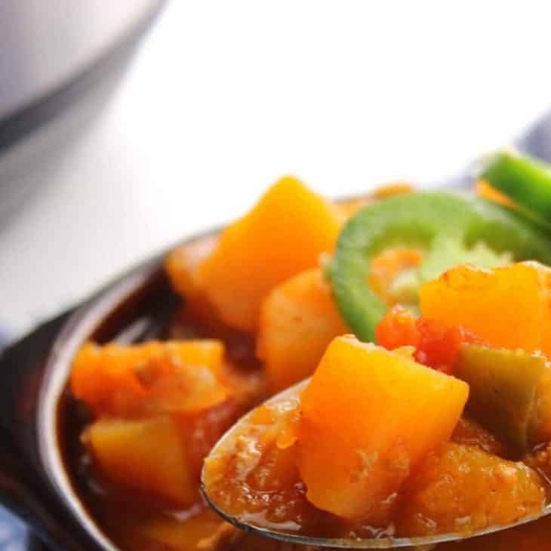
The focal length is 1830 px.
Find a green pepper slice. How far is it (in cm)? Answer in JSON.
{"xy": [449, 249], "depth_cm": 26.9}
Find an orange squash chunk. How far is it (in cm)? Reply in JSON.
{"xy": [371, 425], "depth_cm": 22.2}
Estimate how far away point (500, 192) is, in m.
0.278
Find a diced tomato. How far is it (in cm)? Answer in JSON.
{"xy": [423, 338], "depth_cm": 23.3}
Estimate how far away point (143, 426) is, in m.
0.260
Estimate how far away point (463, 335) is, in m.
0.233
